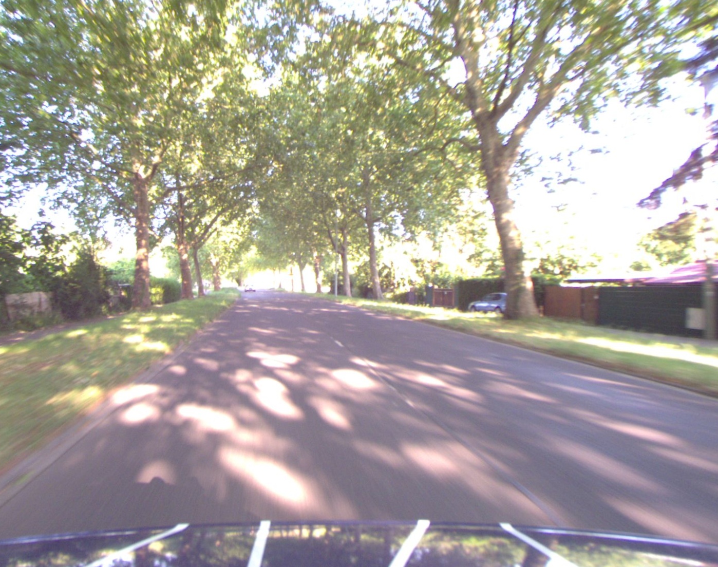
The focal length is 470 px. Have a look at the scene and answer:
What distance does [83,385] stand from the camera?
6.10 meters

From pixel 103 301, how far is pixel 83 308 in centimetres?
543

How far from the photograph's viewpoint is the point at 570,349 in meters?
11.0

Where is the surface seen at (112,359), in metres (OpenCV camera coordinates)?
(-4.72, 1.45, 8.11)

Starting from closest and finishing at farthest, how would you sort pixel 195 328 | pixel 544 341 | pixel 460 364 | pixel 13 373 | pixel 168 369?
pixel 13 373 → pixel 168 369 → pixel 460 364 → pixel 544 341 → pixel 195 328

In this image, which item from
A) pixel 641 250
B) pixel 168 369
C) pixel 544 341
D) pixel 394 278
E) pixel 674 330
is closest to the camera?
pixel 168 369

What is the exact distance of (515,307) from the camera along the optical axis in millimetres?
15958

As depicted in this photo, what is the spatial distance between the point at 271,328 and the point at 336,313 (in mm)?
7664

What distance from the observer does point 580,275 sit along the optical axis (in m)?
31.4

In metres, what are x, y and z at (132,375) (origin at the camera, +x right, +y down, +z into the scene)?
(-3.82, 1.54, 7.22)

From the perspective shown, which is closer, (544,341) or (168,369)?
(168,369)

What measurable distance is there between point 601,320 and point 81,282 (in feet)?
85.2

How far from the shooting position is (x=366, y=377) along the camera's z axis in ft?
26.6

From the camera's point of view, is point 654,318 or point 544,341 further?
point 654,318

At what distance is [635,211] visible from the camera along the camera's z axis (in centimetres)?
1857

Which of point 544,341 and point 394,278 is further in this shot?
point 394,278

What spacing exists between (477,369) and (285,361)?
11.9 ft

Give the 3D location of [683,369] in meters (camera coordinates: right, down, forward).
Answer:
(4.98, 1.38, 8.67)

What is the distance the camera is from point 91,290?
2269cm

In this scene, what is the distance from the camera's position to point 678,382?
26.0 ft

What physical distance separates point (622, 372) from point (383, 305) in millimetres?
18899

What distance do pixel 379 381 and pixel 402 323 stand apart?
9678 millimetres

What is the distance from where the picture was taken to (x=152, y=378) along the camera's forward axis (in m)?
7.56
